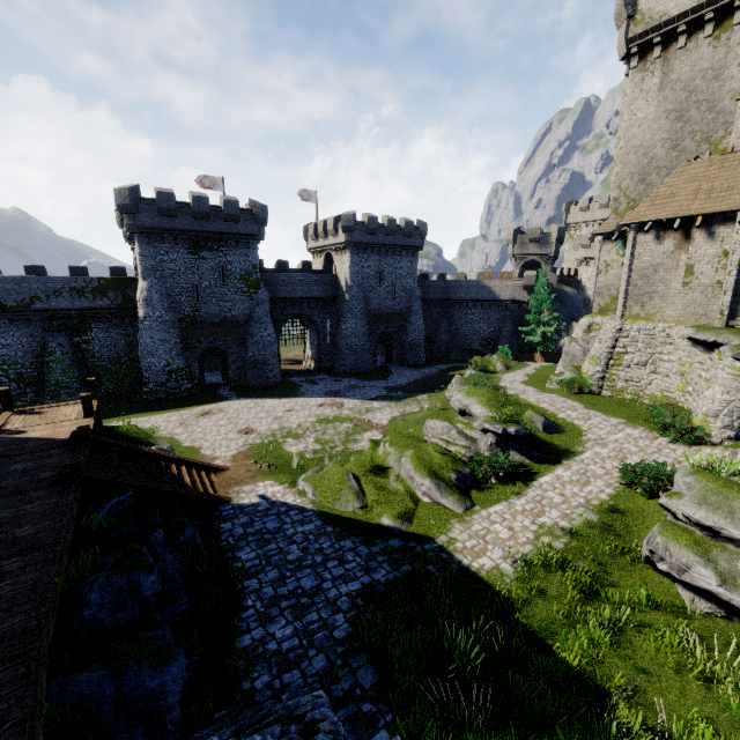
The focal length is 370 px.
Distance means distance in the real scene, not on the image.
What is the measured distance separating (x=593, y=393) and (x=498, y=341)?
85.4ft

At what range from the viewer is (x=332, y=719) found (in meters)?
5.71

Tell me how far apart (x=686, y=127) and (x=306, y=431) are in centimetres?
2916

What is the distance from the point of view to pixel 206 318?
33812mm

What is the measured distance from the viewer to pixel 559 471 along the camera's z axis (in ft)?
46.3

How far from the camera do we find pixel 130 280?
3228 centimetres

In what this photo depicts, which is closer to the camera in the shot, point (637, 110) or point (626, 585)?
point (626, 585)

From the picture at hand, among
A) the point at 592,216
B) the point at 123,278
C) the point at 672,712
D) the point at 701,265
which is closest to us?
the point at 672,712

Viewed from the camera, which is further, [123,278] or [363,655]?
[123,278]

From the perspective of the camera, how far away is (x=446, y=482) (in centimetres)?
1284

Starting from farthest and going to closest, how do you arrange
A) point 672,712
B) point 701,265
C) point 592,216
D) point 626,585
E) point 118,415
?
point 592,216 > point 118,415 > point 701,265 > point 626,585 > point 672,712

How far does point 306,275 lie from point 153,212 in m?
15.7

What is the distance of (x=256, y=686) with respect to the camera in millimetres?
7012

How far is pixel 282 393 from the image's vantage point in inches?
1328

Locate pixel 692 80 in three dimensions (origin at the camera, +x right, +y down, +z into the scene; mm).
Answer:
(18426, -16574, 21172)

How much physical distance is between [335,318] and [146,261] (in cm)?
2040

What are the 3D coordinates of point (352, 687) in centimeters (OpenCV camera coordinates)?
(-34, 600, 700)

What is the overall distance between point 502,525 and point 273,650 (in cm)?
722

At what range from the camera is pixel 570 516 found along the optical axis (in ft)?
38.2

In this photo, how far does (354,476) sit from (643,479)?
34.2ft

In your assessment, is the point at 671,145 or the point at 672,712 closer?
the point at 672,712

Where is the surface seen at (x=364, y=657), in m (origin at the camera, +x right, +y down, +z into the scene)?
(-0.11, 5.88, 7.57)

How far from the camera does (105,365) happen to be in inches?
1289
